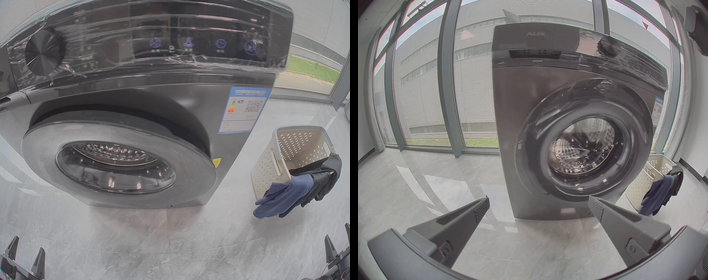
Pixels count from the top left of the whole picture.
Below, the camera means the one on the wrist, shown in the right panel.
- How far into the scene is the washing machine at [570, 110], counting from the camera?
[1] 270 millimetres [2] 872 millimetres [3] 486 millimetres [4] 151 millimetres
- 1
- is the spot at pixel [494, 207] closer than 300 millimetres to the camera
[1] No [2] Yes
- 1
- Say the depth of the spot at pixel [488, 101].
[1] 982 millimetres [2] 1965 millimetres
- 1
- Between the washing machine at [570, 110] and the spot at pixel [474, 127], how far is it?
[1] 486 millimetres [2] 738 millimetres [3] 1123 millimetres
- 3
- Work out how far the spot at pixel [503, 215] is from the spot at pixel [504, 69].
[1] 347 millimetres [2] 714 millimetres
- 2
